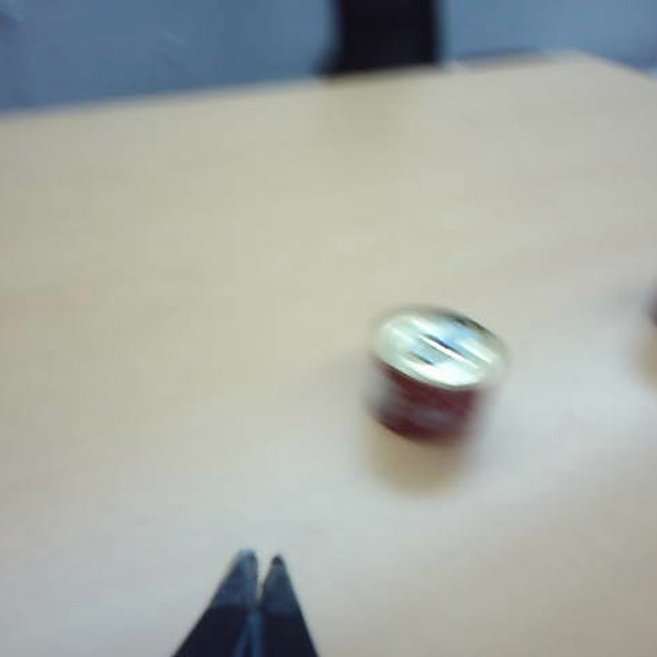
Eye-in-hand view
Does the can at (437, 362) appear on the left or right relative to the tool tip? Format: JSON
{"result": "right"}
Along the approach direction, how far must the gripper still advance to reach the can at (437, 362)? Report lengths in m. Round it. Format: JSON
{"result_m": 0.16}
